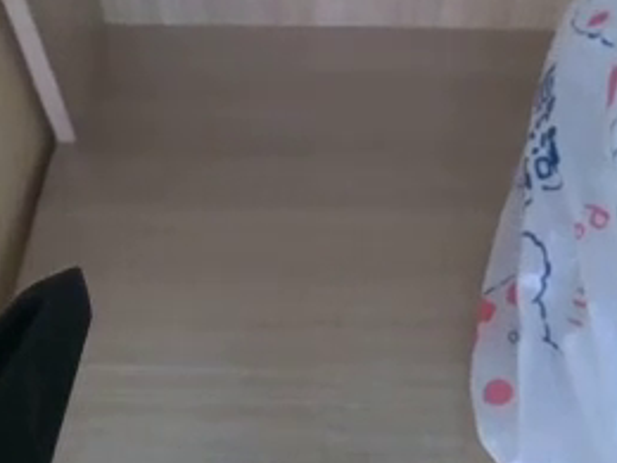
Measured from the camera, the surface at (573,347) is 16.8 inches away.
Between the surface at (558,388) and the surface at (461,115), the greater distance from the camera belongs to the surface at (461,115).
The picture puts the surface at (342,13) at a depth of 27.6 inches.
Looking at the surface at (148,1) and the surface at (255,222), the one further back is the surface at (148,1).
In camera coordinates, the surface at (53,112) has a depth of 23.6 inches.
